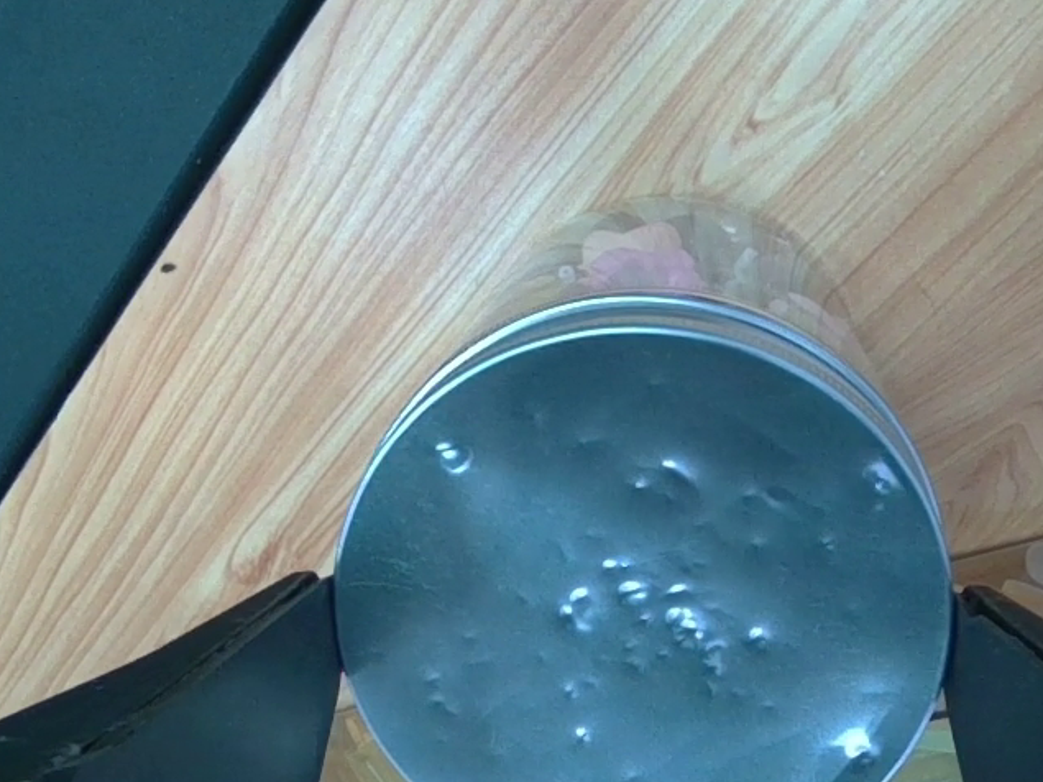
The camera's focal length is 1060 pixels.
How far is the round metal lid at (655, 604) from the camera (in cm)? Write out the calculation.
Actual span ≈ 7.9 cm
Edge pixels: (337, 604), (951, 604)
Apparent span = 951 − 337 = 614 px
Depth = focal length × actual span ÷ apparent span = 1060 × 7.9 ÷ 614 = 13.6 cm
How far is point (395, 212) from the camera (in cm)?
22.8
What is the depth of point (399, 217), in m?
0.228
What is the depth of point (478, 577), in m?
0.135
